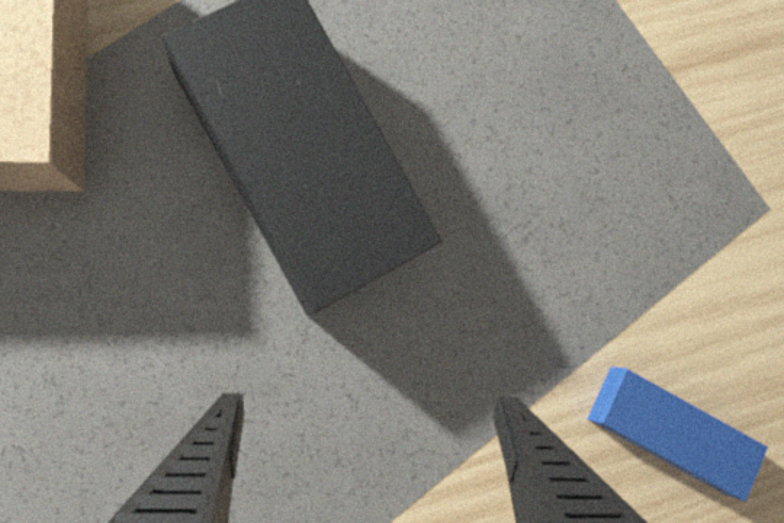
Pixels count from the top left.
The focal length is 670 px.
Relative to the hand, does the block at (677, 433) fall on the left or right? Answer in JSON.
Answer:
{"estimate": "right"}
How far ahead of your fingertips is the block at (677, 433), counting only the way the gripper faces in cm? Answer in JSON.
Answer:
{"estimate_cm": 8.2}
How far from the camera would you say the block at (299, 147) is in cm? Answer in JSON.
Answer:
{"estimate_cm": 24.7}
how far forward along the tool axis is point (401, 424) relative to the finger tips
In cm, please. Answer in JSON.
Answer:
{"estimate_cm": 8.4}
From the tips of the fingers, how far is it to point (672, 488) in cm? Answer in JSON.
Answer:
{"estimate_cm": 20.6}
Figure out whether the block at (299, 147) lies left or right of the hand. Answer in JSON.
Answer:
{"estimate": "left"}
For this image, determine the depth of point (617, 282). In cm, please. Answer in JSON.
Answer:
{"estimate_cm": 29.5}
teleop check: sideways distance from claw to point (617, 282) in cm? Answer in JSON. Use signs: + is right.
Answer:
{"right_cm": 11.7}
